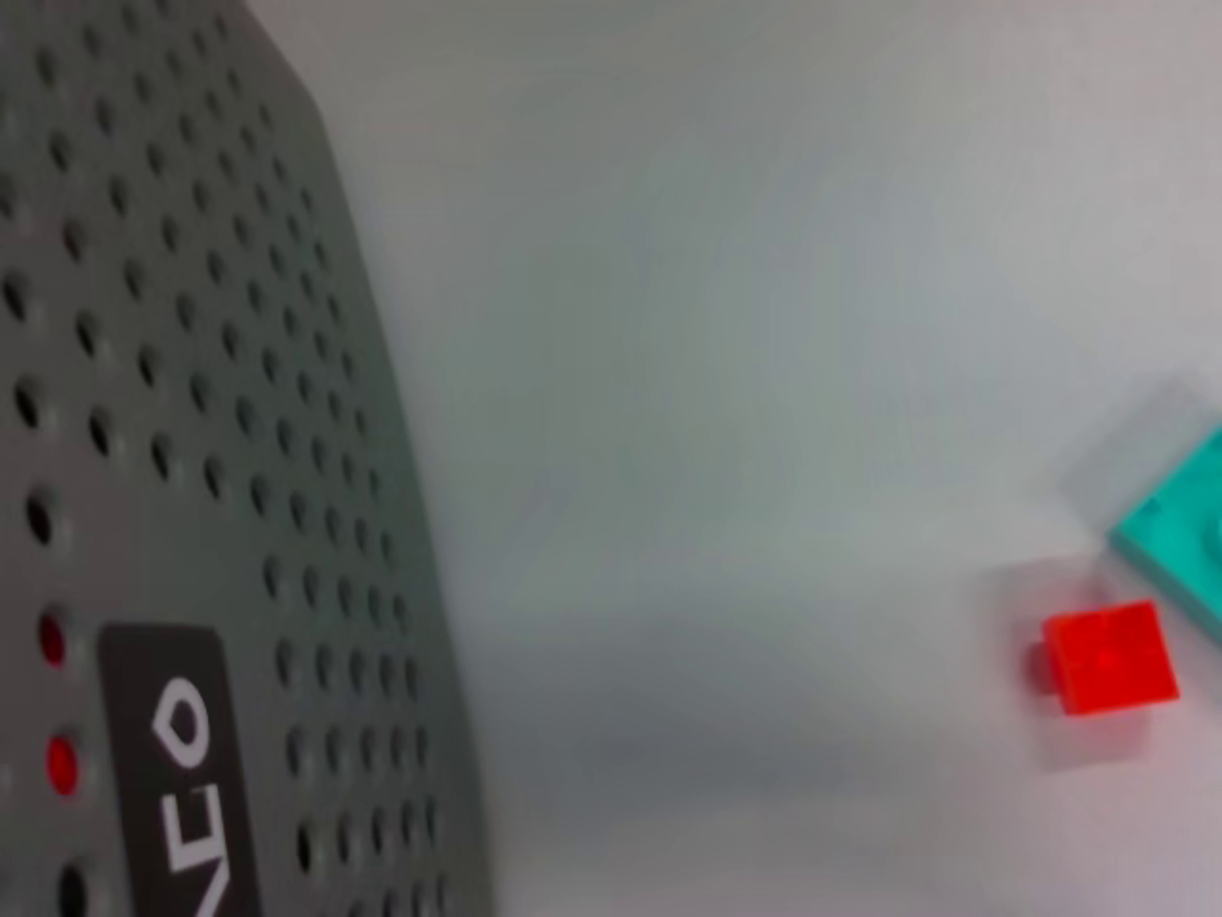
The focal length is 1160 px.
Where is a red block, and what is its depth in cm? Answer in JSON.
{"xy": [1110, 658], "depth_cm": 18.1}
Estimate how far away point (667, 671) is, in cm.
20.2
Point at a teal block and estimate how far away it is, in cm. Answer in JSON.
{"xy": [1169, 535], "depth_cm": 18.5}
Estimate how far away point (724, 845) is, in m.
0.195
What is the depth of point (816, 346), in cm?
21.0
